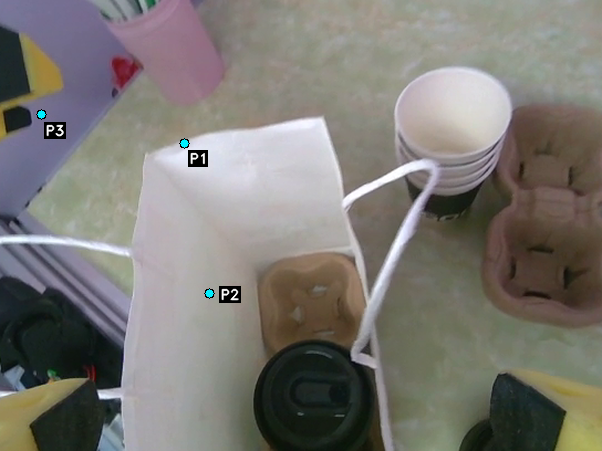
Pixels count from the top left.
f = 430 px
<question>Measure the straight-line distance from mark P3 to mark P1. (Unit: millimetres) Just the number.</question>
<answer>545</answer>
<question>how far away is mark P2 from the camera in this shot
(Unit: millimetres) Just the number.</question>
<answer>319</answer>
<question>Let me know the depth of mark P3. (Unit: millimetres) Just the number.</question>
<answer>669</answer>
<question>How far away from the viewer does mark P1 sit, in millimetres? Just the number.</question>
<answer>263</answer>
